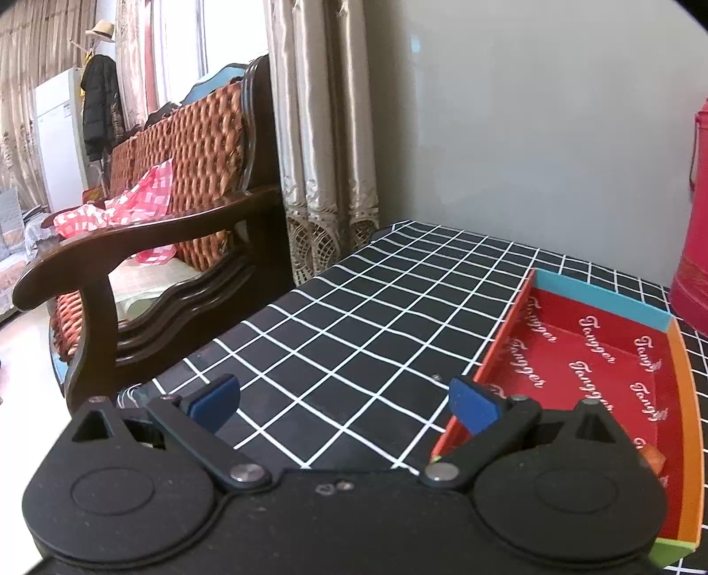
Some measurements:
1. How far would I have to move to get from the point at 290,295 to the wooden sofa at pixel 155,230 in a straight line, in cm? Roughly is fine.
29 cm
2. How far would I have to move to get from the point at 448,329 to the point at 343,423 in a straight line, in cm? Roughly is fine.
14 cm
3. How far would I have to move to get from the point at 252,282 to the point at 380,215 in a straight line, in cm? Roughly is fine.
31 cm
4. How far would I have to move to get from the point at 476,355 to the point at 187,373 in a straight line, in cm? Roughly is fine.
26 cm
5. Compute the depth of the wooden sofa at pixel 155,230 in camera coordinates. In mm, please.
479 mm
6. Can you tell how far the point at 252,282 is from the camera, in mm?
702 mm
